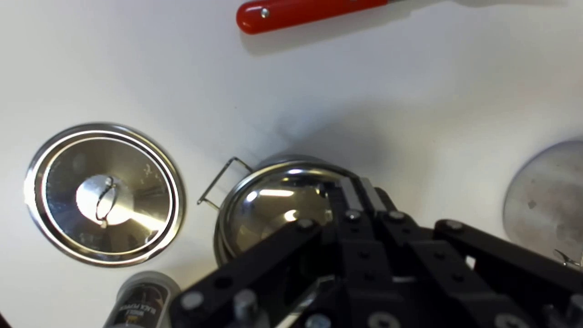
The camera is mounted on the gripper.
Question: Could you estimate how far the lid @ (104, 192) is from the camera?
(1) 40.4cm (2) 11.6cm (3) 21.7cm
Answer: (3) 21.7cm

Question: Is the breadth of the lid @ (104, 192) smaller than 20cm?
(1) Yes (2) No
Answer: (1) Yes

